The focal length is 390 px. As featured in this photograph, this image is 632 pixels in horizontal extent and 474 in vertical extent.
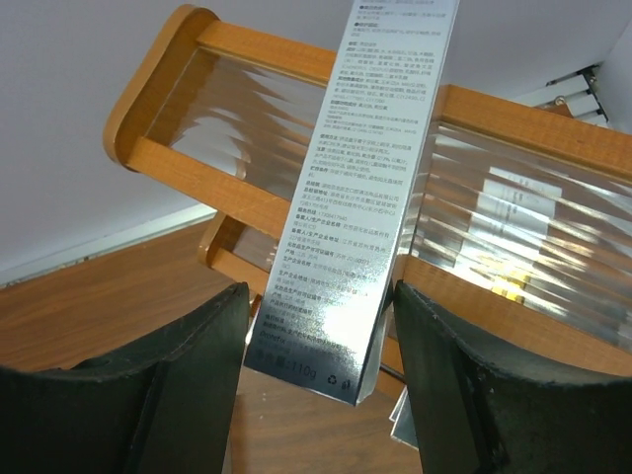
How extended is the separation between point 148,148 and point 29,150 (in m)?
0.27

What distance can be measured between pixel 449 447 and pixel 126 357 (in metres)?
0.07

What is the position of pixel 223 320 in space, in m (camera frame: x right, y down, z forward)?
(-0.029, 0.023, 0.114)

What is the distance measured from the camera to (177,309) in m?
0.53

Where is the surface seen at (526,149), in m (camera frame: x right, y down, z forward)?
(0.092, -0.042, 0.174)

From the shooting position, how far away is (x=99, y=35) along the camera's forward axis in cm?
29.1

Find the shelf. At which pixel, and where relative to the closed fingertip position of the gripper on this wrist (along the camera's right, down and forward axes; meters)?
(247, 52), offset (-0.043, -0.128, 0.075)

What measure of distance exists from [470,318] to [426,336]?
0.07 metres

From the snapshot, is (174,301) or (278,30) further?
(174,301)

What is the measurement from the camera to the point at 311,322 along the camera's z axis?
13.6 centimetres

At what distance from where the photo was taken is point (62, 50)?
11.69 inches

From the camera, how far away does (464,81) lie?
17.81 inches

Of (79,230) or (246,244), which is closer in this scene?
(246,244)

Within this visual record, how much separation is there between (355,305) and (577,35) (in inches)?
18.15

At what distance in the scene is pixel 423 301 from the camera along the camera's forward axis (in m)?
0.12

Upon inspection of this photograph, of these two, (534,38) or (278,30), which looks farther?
(534,38)

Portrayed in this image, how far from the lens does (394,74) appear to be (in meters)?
0.15

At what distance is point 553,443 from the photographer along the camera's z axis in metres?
0.05
